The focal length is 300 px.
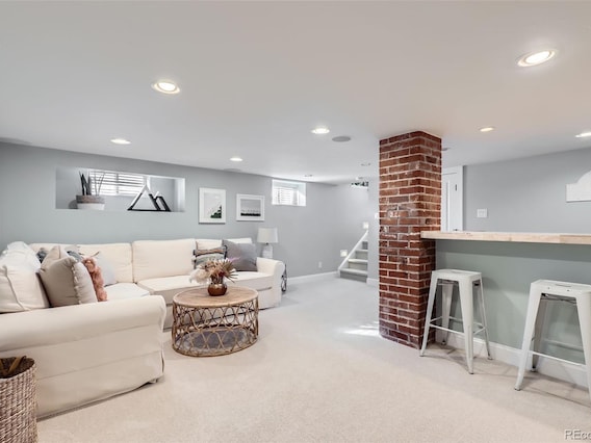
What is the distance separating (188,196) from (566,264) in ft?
15.2

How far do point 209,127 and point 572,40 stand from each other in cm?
261

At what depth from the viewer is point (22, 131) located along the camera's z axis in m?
3.09

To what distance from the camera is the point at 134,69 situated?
1.83 meters

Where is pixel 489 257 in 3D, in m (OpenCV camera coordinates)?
(1.75, 0.32, 2.73)

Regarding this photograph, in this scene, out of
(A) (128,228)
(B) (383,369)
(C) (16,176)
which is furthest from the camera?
(A) (128,228)

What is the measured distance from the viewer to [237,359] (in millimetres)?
2711

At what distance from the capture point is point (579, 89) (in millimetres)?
2094

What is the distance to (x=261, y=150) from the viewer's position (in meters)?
3.79

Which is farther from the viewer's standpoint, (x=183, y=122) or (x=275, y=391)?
(x=183, y=122)

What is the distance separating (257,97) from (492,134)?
252cm

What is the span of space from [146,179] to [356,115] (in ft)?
11.7

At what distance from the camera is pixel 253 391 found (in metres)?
2.18

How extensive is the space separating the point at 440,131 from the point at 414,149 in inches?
12.8

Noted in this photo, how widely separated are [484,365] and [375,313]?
1.58m

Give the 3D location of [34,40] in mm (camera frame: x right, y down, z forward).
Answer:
(-1305, -910, 1542)

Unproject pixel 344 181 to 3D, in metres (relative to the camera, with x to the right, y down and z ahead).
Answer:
(1.06, -0.85, 6.49)

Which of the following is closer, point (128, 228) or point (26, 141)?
point (26, 141)

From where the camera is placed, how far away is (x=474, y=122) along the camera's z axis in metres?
2.78

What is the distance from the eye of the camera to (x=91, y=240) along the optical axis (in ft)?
13.3

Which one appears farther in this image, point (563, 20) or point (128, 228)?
point (128, 228)

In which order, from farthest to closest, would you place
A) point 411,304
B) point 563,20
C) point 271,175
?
1. point 271,175
2. point 411,304
3. point 563,20

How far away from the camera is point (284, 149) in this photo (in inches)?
147
